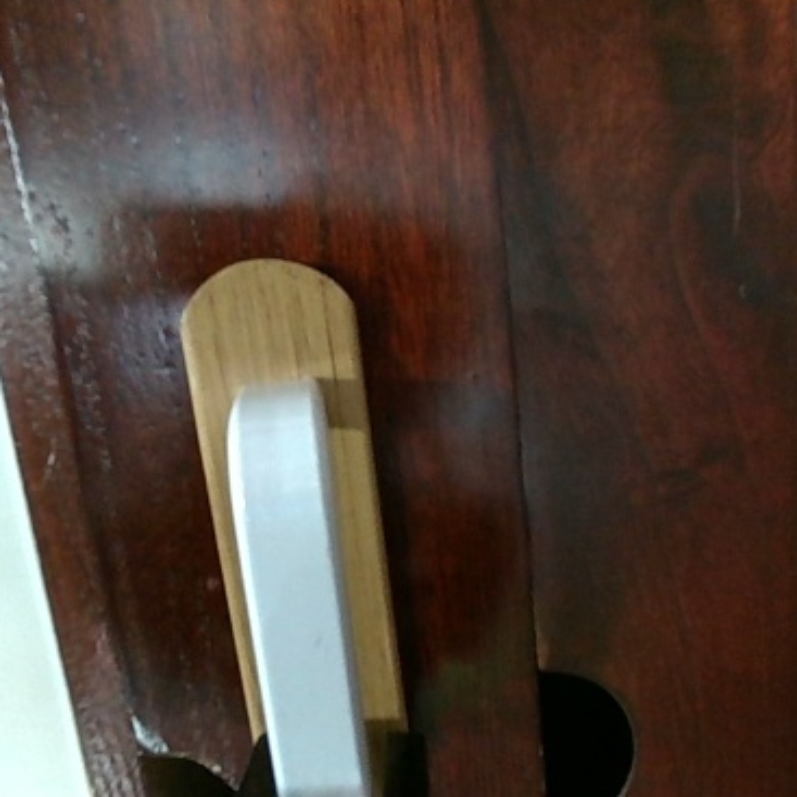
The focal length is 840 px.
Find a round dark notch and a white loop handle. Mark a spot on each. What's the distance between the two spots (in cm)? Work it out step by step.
Round dark notch: at (583, 750), depth ≈ 18.4 cm
White loop handle: at (313, 652), depth ≈ 13.0 cm
Gap across the image ≈ 6.3 cm
Depth gap = 18.4 - 13.0 = 5.4 cm
Straight-line distance = √(gap across the image² + depth gap²) = √(6.3² + 5.4²) = 8.3 cm
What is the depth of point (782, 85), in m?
0.15
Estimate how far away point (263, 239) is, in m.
0.16
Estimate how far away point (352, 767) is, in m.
0.13
